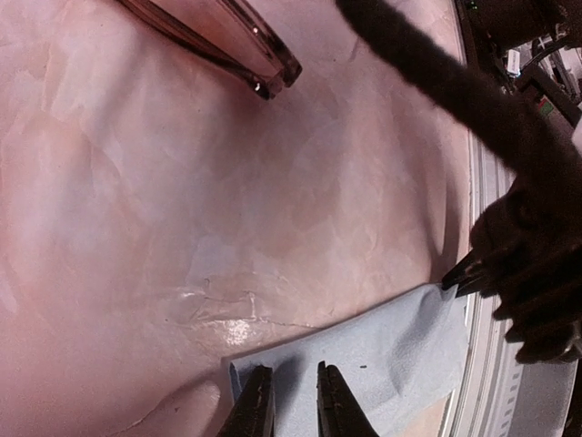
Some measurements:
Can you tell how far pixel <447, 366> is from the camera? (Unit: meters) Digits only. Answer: 0.151
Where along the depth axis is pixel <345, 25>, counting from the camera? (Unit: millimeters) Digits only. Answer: 142
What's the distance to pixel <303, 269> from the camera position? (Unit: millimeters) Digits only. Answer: 110
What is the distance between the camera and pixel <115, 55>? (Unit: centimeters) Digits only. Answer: 8.4
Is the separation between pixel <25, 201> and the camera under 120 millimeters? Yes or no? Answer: Yes.
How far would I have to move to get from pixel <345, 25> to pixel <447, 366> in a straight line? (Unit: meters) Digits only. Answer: 0.190
